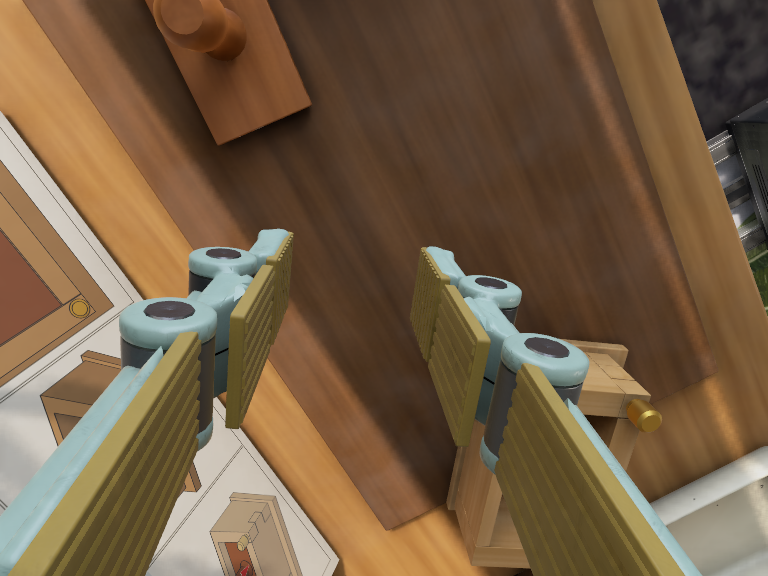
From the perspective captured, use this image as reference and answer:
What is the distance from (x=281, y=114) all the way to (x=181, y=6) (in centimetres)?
9.9

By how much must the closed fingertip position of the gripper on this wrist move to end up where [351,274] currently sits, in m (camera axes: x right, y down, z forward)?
(-0.012, -0.013, 0.175)

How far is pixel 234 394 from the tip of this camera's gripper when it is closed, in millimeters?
74

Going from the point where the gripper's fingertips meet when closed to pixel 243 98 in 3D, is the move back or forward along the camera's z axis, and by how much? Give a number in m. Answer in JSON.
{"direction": "forward", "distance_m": 0.120}

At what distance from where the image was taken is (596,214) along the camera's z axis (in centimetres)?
37.5

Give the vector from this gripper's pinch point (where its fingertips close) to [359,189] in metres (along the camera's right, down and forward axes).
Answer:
(-0.005, -0.069, 0.157)

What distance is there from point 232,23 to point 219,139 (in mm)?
66

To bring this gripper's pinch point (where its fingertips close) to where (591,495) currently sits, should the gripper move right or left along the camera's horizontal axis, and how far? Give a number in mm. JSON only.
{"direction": "right", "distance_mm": 44}

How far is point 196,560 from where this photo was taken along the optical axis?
0.359 meters

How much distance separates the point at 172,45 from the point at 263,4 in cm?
5.7

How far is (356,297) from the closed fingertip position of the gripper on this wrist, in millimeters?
181

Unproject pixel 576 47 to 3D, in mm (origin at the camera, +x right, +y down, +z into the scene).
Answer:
(121, -152, 338)

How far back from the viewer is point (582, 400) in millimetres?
341

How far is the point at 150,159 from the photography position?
340 mm

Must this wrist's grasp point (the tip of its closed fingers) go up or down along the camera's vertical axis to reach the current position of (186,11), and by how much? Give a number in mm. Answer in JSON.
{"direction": "up", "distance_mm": 122}

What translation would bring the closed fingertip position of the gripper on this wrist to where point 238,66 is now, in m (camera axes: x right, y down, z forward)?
(-0.074, -0.133, 0.114)

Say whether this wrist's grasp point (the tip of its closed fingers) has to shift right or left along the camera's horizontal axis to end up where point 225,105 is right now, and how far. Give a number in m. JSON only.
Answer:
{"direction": "left", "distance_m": 0.084}

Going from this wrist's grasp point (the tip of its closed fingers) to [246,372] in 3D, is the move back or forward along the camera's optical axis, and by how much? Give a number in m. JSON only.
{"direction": "back", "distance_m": 0.062}

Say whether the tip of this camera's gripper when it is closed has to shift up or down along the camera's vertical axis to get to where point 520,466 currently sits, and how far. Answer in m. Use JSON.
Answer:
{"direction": "down", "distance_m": 0.036}

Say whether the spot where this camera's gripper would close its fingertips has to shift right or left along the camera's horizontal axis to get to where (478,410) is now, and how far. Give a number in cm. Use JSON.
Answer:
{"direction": "right", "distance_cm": 3.8}
